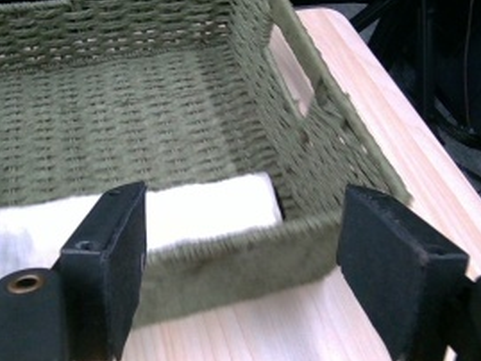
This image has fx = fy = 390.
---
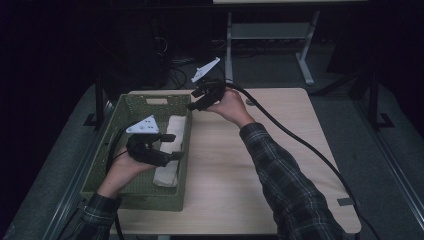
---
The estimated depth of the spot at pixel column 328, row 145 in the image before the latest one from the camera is 24.7 cm.
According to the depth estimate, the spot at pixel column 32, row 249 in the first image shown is 26.1 cm from the camera.
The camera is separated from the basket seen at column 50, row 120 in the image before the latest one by 32.4 cm.
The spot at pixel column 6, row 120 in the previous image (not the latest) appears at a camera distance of 31.7 cm.
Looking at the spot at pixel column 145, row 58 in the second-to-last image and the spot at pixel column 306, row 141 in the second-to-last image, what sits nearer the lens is the spot at pixel column 306, row 141 in the second-to-last image.
